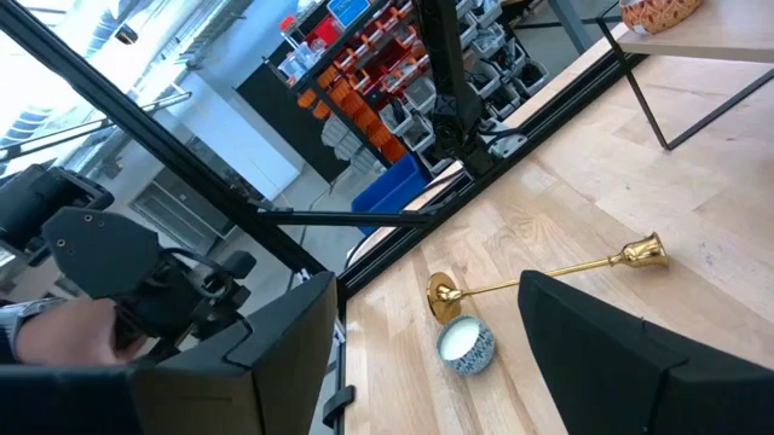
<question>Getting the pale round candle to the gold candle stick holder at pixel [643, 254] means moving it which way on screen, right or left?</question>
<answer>right</answer>
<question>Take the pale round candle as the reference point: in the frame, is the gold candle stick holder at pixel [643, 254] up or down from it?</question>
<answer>up</answer>
